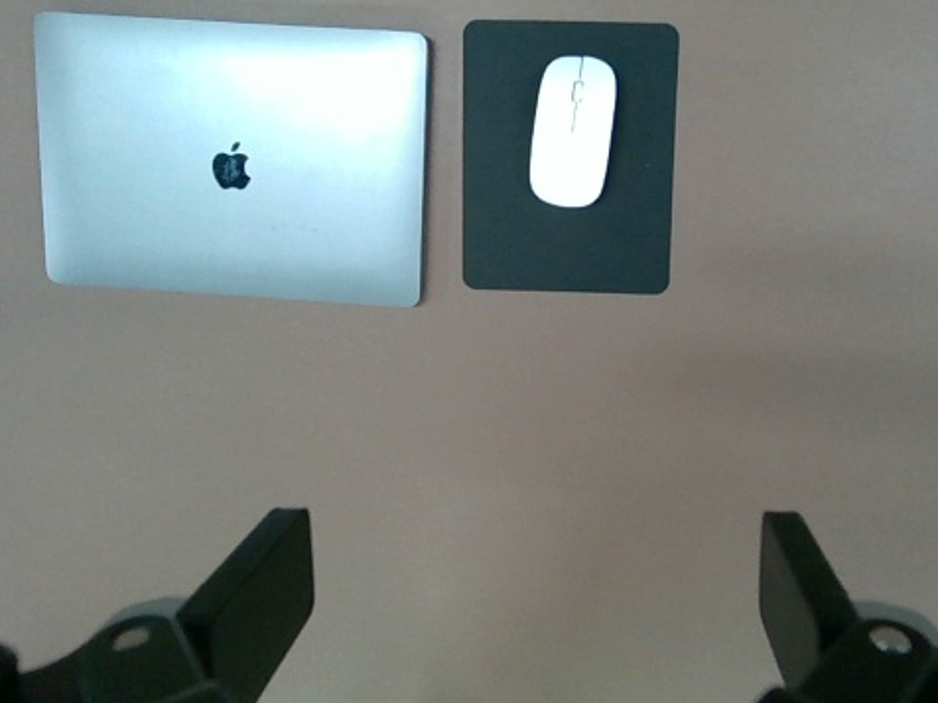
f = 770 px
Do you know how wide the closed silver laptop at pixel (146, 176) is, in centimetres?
21.4 centimetres
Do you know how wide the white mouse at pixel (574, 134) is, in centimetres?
5.7 centimetres
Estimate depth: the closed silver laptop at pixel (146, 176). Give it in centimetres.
Its depth is about 59.8 centimetres.
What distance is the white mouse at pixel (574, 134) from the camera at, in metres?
The camera is 0.570 metres from the white mouse at pixel (574, 134).
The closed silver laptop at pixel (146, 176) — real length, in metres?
I'd put the closed silver laptop at pixel (146, 176) at 0.308 metres.
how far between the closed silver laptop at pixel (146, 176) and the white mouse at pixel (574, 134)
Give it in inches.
I get 13.4 inches.
